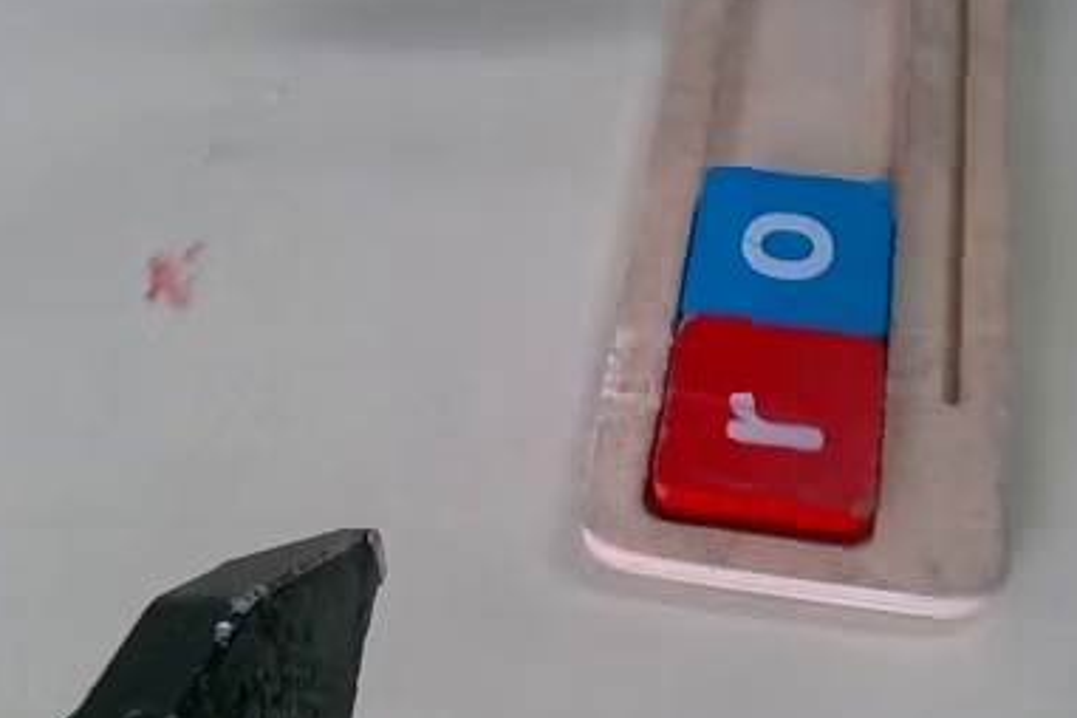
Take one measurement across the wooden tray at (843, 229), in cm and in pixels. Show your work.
True span ≈ 5.9 cm
Opposite edges: (637, 216), (1006, 241)
Apparent span = √((1006 - 637)² + (241 - 216)²) = 370 px
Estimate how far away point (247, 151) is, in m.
0.186
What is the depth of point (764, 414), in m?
0.155
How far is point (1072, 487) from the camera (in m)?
0.164
